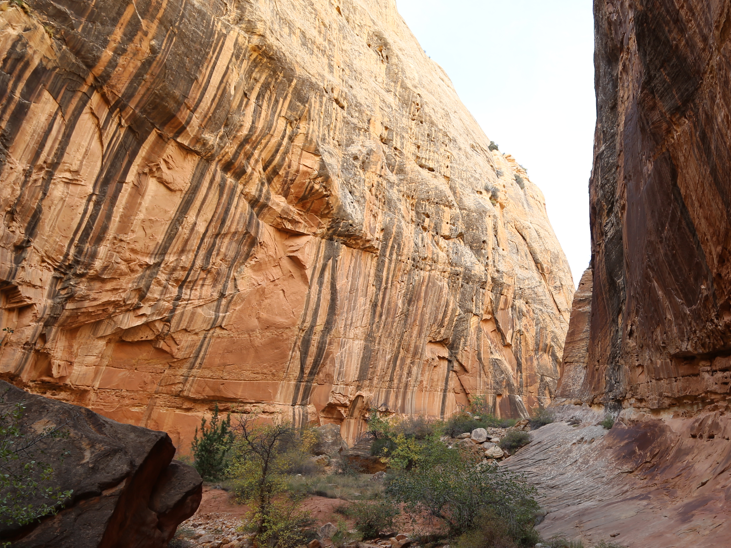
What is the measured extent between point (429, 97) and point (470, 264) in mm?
10855

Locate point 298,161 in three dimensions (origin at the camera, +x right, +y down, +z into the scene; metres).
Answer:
(-2.75, -4.77, 26.46)

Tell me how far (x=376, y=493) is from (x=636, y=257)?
9.47m

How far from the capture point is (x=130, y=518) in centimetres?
609

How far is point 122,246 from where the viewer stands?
22095 mm

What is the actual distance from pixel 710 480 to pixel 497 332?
102 feet

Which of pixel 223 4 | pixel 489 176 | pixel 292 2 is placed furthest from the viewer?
pixel 489 176

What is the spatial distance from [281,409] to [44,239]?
11.2m

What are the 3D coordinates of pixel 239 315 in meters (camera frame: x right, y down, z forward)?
(-5.05, 1.74, 25.44)

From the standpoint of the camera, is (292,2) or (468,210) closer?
(292,2)

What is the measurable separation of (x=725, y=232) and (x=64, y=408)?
30.6 feet

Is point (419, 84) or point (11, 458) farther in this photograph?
point (419, 84)

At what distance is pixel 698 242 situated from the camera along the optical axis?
10.7 m

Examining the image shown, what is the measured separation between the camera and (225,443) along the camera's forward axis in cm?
2052

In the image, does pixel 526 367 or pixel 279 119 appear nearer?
pixel 279 119

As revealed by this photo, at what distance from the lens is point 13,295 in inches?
772

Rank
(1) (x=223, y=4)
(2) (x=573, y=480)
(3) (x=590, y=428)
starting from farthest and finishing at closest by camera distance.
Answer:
(1) (x=223, y=4) → (3) (x=590, y=428) → (2) (x=573, y=480)

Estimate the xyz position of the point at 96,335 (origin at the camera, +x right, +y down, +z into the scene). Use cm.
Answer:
(-941, 221, 2269)

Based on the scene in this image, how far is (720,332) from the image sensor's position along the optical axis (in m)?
10.5

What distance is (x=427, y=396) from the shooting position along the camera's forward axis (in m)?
33.9

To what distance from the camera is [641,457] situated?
535 inches

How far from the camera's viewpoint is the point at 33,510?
5.29 meters

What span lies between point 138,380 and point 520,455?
48.2ft
